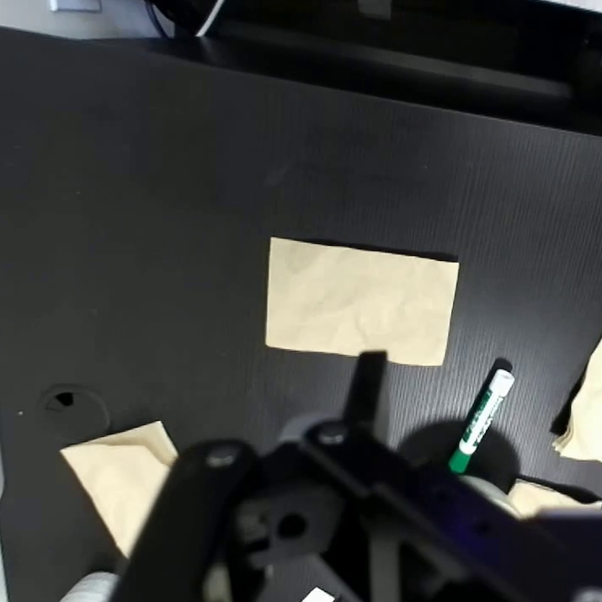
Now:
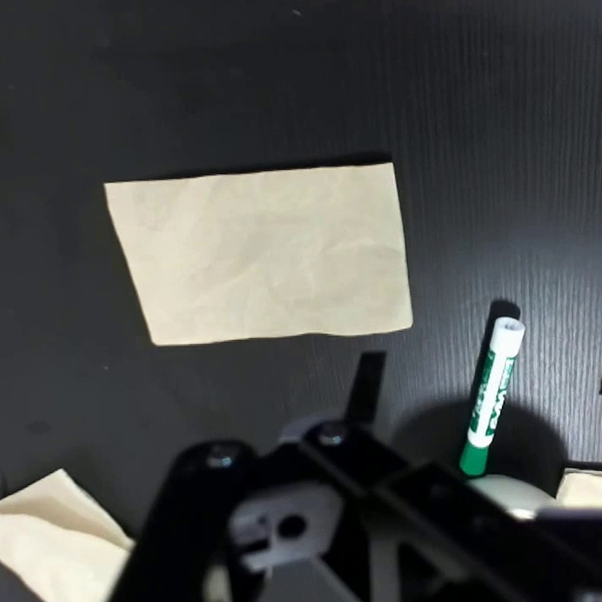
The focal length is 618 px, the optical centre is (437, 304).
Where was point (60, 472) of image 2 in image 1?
[157, 423]
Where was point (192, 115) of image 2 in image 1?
[343, 210]
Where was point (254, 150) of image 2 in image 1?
[375, 237]
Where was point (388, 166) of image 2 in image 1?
[456, 264]
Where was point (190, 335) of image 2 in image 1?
[292, 343]
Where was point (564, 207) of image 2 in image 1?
[554, 309]
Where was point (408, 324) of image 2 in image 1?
[440, 363]
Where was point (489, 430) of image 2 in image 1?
[475, 443]
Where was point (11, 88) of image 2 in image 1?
[234, 170]
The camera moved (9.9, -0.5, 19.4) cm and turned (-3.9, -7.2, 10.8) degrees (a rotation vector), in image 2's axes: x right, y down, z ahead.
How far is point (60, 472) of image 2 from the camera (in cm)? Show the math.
Match in image 1: (157, 423)
Lens distortion: small
Corrected for the turn = (157, 423) rotated by (3.9, 7.2, -10.8) degrees = (270, 416)
Shift in x = 270 − 60 = 210 px
Pixels from centre = 270 − 437 = -167 px
Depth = (focal length × move right − pixels from centre × move ahead) / shift = (618 × 9.9 − (-167) × 19.4) / 210 = (6118.2 − (-3239.8)) / 210 = 9358 / 210 = 44.6 cm
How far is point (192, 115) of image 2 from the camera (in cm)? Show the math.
Match in image 1: (343, 210)
Lens distortion: small
Corrected for the turn = (343, 210) rotated by (3.9, 7.2, -10.8) degrees = (400, 180)
Shift in x = 400 − 192 = 208 px
Pixels from centre = 400 − 437 = -37 px
Depth = (focal length × move right − pixels from centre × move ahead) / shift = (618 × 9.9 − (-37) × 19.4) / 208 = (6118.2 − (-717.8)) / 208 = 6836 / 208 = 32.9 cm
